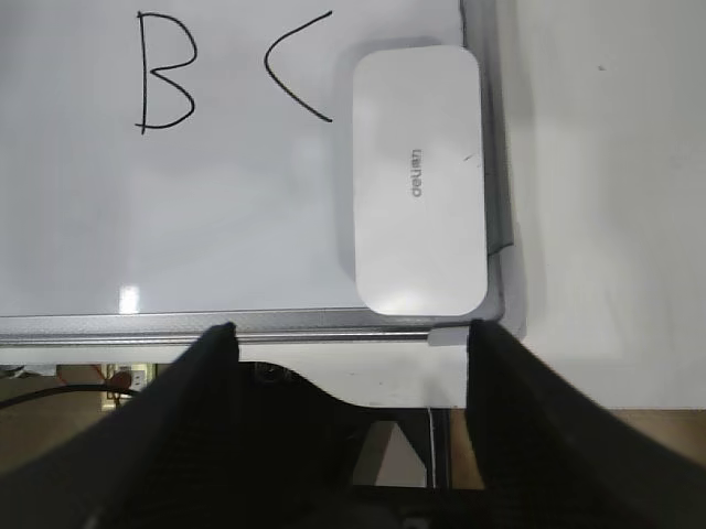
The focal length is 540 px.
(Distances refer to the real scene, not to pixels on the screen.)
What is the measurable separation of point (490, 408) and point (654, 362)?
0.21 metres

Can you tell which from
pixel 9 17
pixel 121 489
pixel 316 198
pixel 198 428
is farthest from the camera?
pixel 9 17

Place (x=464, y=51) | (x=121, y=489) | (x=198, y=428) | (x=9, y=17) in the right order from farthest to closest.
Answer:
1. (x=9, y=17)
2. (x=464, y=51)
3. (x=198, y=428)
4. (x=121, y=489)

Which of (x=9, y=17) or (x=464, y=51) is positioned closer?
(x=464, y=51)

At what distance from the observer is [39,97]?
0.33m

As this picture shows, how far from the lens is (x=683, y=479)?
66mm

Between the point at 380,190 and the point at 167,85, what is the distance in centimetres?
15.1

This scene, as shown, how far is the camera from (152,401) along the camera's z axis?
0.280 ft

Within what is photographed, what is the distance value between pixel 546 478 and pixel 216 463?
0.191 ft

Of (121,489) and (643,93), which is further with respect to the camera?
(643,93)

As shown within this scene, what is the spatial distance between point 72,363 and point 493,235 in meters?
0.25

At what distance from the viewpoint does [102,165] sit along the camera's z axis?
321 mm

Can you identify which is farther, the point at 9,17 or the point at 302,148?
the point at 9,17

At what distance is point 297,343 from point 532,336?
0.12 m

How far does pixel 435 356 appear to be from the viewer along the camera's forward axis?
0.29 m

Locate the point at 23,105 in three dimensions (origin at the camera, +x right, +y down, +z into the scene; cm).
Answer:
(-20.2, -8.5, 33.3)

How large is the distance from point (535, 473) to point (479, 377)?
0.095 feet

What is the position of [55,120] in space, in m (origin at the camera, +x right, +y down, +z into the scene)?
(-0.180, -0.074, 0.328)

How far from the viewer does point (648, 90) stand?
280 millimetres

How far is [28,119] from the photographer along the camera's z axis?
0.33m

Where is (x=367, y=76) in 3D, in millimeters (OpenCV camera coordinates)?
(6, -83, 269)

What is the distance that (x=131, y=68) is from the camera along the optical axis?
0.32 m

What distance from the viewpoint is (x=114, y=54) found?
325 millimetres
